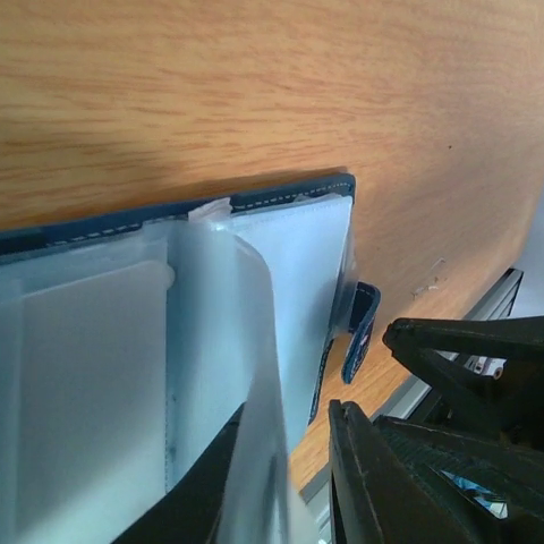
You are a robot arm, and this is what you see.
- range to the card holder at (94, 294): 7.4 centimeters
- the card holder at (94, 294) left-right offset: left by 3.4 centimeters
